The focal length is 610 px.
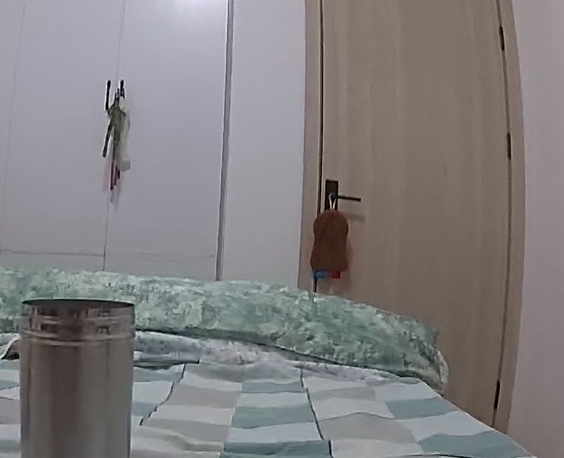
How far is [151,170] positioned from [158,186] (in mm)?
68

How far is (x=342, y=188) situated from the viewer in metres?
2.346

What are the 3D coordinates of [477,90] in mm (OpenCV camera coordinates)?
(821, -598, 2445)

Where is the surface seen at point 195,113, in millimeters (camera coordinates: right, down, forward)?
(-317, -448, 2331)

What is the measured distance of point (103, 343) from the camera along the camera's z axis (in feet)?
0.960

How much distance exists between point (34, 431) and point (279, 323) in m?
0.834

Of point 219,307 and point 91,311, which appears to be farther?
point 219,307

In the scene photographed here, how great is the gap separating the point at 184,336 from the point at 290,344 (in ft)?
0.615

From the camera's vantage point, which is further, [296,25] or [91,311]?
[296,25]

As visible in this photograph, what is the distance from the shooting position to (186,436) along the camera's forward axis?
578mm

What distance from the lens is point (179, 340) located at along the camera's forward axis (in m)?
1.044

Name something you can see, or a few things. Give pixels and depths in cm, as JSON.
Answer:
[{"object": "steel cup", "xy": [76, 435], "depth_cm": 28.3}]

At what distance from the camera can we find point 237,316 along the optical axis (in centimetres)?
110.5

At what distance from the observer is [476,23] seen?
8.139 feet

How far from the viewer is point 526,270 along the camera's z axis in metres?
2.380

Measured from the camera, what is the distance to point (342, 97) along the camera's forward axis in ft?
7.835

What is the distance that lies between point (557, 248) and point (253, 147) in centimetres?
119.8
